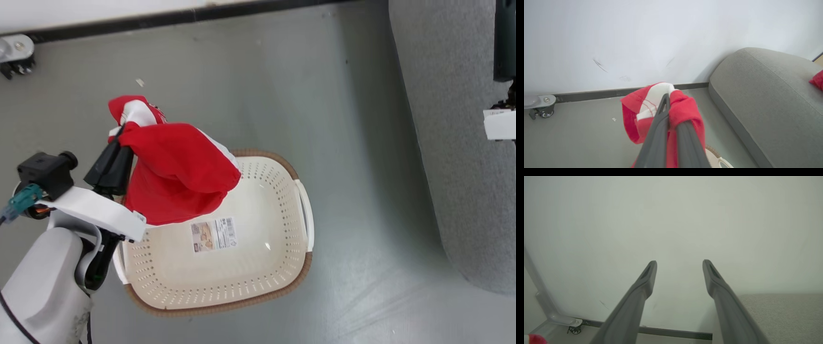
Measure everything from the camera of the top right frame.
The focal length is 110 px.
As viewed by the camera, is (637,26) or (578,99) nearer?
(637,26)

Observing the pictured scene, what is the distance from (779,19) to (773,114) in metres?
0.46

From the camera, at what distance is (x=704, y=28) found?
0.42 metres

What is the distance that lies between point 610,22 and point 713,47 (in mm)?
400

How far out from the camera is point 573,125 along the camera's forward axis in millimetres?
376

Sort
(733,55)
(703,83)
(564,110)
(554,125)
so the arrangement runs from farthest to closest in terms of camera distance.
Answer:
1. (703,83)
2. (733,55)
3. (564,110)
4. (554,125)

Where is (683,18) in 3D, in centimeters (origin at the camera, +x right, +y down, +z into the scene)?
(3.3, -20.0, 36.0)

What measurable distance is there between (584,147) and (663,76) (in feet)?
1.23

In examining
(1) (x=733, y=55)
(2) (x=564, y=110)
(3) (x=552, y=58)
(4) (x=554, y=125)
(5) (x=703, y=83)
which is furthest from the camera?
(5) (x=703, y=83)

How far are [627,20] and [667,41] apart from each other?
0.15 meters

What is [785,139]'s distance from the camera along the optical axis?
340 mm

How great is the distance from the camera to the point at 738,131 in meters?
0.51

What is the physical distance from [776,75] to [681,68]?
352 millimetres

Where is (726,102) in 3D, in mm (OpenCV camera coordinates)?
(244, 99, 533)

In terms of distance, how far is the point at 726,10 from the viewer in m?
0.39

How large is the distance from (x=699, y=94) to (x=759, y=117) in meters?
0.32

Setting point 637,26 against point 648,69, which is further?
point 648,69

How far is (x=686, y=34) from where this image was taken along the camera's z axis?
40.8cm

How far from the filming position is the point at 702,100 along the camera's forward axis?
645 millimetres

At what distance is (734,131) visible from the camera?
564 millimetres

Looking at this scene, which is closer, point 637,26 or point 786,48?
point 637,26

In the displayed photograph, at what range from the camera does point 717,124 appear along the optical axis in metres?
0.56

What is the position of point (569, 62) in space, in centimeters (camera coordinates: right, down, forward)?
(-30.7, -5.7, 33.0)
